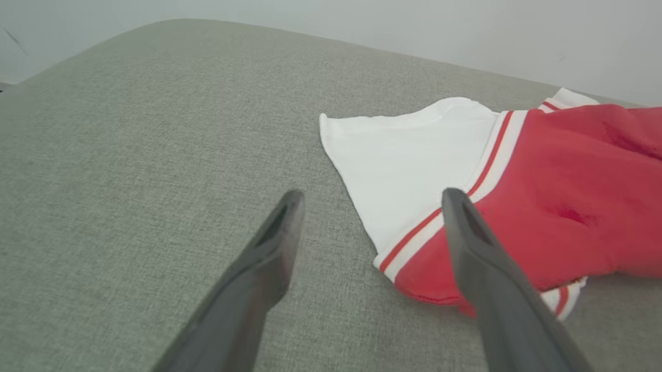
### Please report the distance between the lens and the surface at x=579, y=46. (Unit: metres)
The camera is 0.521 m from the surface at x=579, y=46.

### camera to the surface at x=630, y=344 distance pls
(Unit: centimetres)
That's 15.0 cm.

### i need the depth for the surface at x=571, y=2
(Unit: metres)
It's roughly 0.489 m from the lens.

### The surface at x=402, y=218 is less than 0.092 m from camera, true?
No.

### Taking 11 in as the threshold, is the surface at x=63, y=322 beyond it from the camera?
No.

